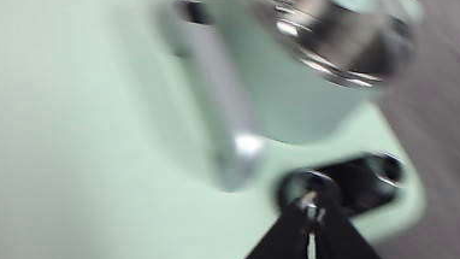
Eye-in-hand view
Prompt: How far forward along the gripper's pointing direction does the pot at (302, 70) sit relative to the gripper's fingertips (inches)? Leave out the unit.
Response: 9.8

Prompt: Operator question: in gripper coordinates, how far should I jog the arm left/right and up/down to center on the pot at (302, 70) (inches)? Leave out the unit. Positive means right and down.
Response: (-0.3, 2.0)

